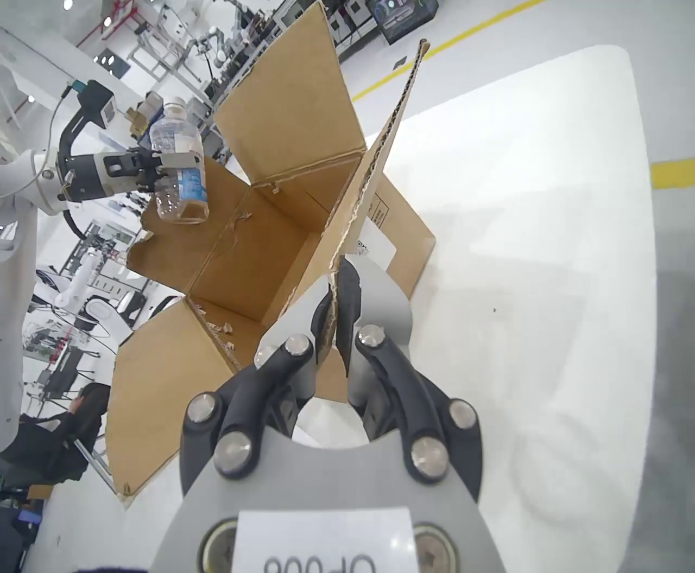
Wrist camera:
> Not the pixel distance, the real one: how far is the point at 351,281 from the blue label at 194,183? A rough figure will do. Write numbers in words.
three hundred thirty-three millimetres
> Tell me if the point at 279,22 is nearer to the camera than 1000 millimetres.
no
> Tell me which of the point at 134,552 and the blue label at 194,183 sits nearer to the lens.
the blue label at 194,183
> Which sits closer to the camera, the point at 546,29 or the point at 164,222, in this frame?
the point at 164,222
